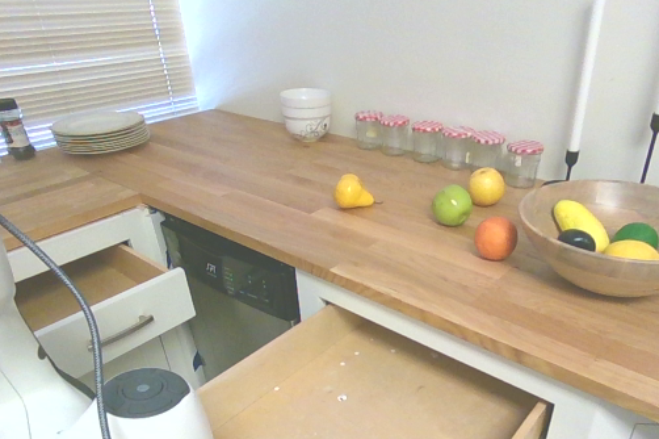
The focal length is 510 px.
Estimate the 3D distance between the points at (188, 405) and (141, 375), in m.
0.051
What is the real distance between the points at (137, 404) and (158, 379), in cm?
3.5
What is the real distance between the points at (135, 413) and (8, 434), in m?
0.126
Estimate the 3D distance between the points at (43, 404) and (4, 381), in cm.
4.8
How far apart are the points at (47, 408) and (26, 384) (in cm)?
3.2
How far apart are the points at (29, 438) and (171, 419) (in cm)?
12.2
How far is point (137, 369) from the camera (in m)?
0.454
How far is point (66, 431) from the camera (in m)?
0.445
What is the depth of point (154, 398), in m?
0.420
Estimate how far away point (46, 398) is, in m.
0.466
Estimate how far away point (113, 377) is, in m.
0.442
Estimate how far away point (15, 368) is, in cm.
42.6
